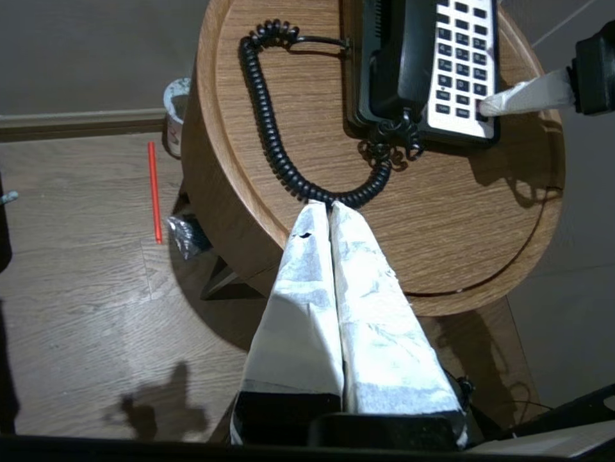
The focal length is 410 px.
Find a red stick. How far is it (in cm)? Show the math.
Position in the image: (152, 149)
Edge pixels: (150, 142), (158, 243)
Size in the image = √((158 − 150)² + (243 − 142)²) = 101 px
Actual size ≈ 23.4 cm
Depth = focal length × actual size / size in the image = 410 × 23.4 / 101 = 95.0 cm
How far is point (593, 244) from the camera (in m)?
0.881
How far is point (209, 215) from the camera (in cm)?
40.7
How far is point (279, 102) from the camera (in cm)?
36.7
